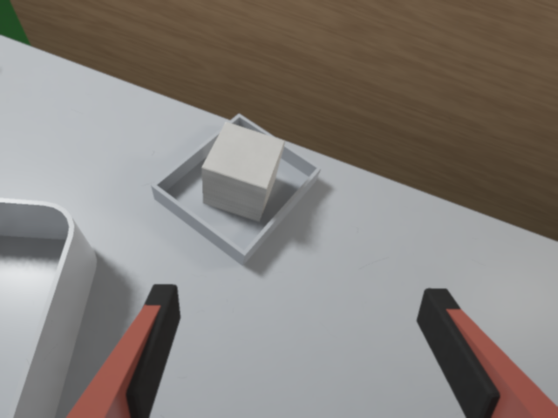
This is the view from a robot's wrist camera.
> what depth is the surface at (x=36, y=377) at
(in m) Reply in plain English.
It's 0.184 m away.
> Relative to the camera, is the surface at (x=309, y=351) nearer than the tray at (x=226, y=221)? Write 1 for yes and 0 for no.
1
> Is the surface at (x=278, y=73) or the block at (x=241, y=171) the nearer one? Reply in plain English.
Closer: the block at (x=241, y=171)
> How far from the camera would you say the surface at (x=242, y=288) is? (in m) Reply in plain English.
Maybe 0.266 m.
